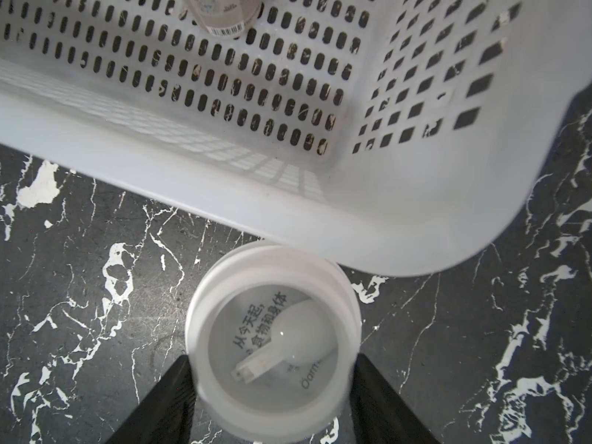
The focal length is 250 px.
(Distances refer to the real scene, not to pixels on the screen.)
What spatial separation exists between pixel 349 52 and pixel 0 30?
0.239 m

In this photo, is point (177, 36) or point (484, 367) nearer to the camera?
point (177, 36)

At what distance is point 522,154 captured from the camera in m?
0.075

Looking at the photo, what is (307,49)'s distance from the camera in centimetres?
16.8

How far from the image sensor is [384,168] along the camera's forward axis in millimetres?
117

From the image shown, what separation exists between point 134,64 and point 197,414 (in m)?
0.241

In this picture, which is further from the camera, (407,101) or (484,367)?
(484,367)

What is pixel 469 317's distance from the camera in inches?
7.47

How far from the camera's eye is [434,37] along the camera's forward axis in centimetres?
11.5

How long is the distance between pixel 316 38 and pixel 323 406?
190 millimetres

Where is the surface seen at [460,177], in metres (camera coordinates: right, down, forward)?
(0.049, -0.013, 0.080)

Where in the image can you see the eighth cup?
(273, 338)

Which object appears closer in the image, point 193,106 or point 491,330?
point 193,106

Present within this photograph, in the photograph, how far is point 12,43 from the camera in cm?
15.3

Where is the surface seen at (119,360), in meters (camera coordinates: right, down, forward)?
(-0.136, 0.099, 0.177)

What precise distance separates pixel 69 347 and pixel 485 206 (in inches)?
10.46

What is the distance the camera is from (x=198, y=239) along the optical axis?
0.575 ft

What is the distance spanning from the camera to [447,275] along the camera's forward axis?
7.37 inches
